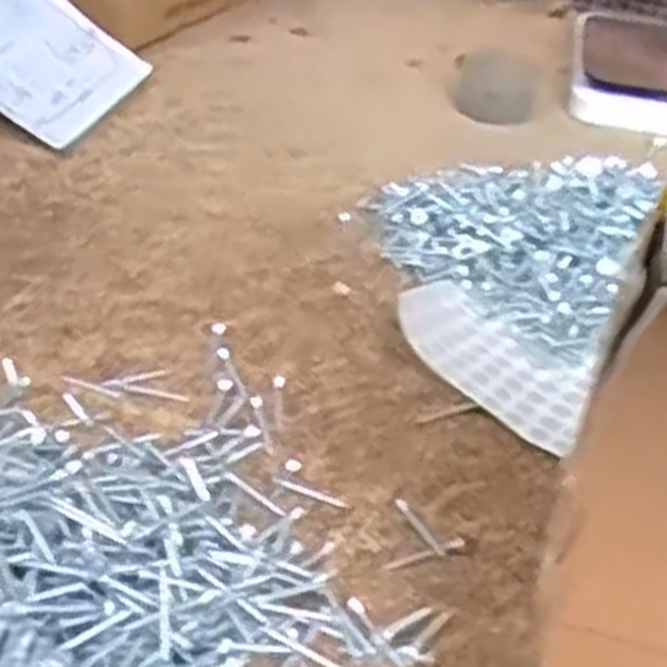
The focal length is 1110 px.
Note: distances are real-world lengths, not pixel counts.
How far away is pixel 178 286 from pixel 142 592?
24.2cm

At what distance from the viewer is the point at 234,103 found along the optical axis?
2.600 ft

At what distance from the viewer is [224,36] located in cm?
90.8

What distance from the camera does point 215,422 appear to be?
1.663ft

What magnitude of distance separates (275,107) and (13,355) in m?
0.315

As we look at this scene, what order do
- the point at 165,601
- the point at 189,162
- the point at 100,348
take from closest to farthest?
the point at 165,601, the point at 100,348, the point at 189,162

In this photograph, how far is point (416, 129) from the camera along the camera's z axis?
0.788 m

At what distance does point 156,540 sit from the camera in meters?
0.407

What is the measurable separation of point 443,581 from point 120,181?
35.7 cm

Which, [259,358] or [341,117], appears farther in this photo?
[341,117]

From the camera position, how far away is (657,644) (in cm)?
42.5

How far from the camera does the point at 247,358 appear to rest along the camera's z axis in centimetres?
55.4

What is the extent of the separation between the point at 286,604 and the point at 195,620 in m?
0.039

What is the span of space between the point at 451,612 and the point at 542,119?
50.5 centimetres

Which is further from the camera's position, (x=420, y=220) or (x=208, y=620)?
(x=420, y=220)

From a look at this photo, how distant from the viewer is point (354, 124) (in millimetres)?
772

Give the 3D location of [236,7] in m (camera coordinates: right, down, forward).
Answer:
(-0.084, -0.284, 0.945)

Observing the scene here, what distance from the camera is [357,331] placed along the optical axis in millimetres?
586

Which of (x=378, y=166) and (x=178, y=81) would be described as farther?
(x=178, y=81)

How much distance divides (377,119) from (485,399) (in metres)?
0.309

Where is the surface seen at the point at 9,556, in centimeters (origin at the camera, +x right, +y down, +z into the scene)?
(-11.5, 7.9, 39.3)

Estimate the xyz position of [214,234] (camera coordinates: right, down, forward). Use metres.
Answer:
(-0.070, -0.058, 0.649)

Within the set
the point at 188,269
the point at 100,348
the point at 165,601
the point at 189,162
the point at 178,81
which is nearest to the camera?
the point at 165,601
